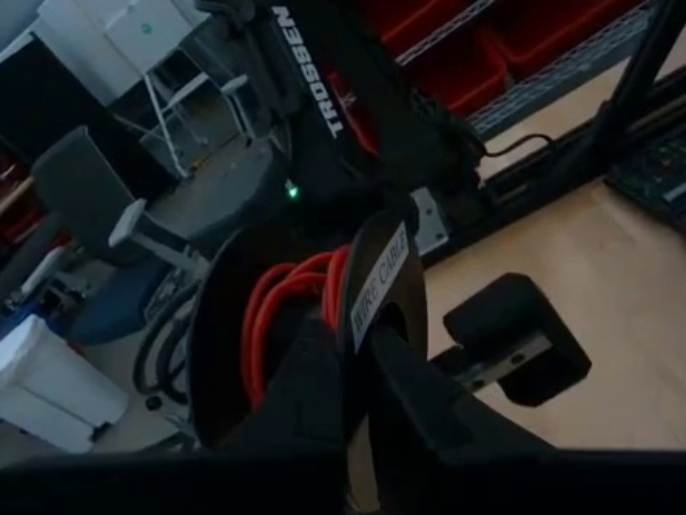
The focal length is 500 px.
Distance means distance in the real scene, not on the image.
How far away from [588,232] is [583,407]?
184 millimetres

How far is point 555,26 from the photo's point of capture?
1.739 meters

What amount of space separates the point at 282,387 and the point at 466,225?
51.1 cm

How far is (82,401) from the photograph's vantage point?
7.583 feet

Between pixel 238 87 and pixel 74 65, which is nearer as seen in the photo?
pixel 238 87

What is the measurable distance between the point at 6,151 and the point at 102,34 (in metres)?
1.341

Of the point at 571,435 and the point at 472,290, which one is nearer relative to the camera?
the point at 571,435

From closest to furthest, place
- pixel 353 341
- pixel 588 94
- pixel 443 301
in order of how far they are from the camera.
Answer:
pixel 353 341 < pixel 443 301 < pixel 588 94

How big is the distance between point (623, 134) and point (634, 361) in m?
0.247

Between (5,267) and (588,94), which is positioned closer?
(588,94)

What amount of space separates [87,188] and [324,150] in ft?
6.409

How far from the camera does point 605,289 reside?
42.9 cm

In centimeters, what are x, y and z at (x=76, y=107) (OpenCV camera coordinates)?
(-234.2, -132.0, 425.5)

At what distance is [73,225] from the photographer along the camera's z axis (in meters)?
2.076

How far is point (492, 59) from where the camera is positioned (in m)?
1.797

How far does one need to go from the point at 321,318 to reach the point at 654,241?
0.422 meters

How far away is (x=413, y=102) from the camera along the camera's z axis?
18.82 inches

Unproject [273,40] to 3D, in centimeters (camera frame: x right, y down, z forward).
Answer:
(-4.7, -14.5, 33.3)

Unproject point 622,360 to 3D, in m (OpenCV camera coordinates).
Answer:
(0.207, 0.076, 0.378)

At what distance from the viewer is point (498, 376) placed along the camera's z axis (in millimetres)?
219

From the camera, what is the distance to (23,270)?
3.178 m

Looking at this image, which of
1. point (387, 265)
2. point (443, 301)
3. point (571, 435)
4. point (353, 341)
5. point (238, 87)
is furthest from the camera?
point (238, 87)

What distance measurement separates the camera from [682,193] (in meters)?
0.421
